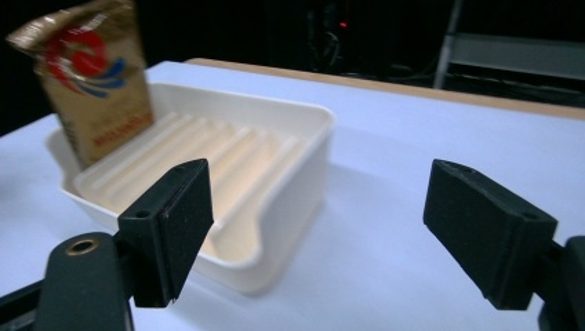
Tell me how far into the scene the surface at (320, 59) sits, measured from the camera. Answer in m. Around 1.886 metres.
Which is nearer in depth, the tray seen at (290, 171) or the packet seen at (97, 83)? The tray.
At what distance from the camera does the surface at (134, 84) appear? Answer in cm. Around 27.4 centimetres.
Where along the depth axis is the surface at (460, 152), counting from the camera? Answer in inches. Around 13.1 inches.
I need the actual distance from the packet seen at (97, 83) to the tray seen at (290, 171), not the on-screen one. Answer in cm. Around 18.2 centimetres.
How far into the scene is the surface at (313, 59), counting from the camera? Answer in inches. Around 70.4 inches.
